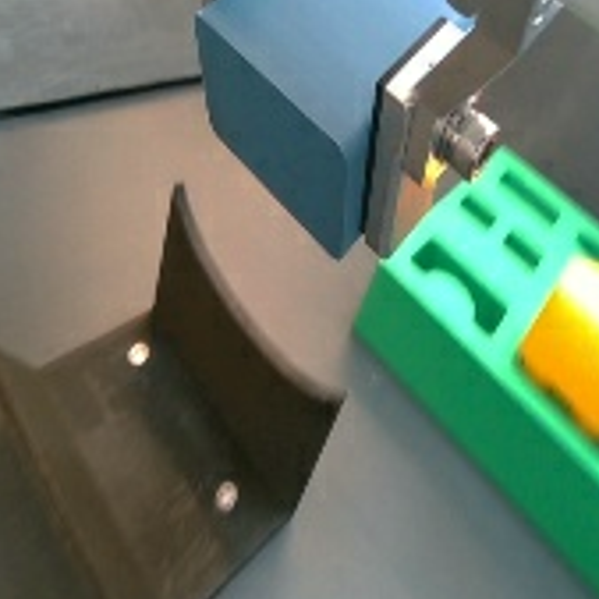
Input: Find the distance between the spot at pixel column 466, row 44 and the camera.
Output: 10.5cm
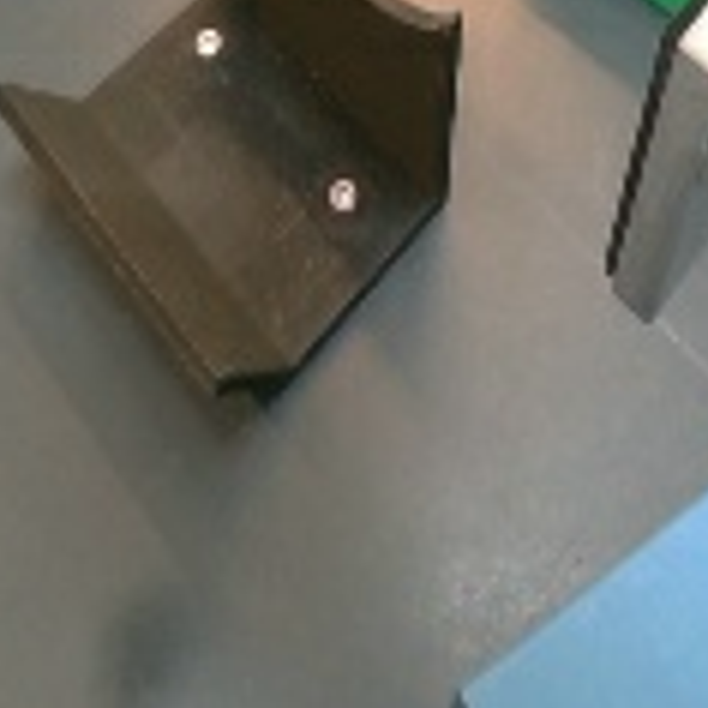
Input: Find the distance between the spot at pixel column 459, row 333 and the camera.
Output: 32.1cm
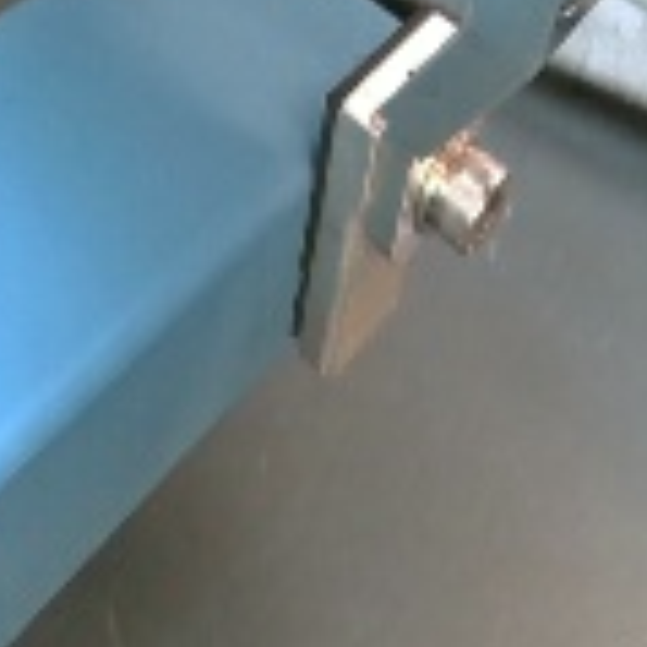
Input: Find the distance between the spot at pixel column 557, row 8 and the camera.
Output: 11.3cm
